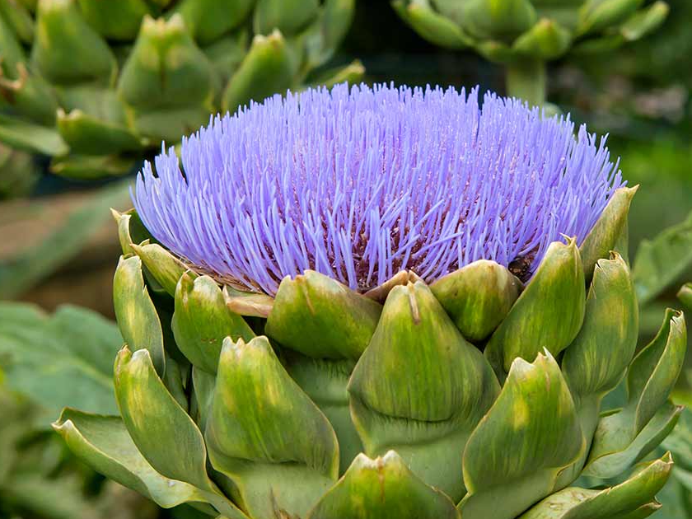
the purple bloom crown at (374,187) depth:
41.9 cm
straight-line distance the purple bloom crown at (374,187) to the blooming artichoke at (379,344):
3.8 cm
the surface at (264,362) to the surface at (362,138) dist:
5.9 cm
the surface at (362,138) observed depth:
42.9 cm
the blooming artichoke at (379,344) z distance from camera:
40.0 cm
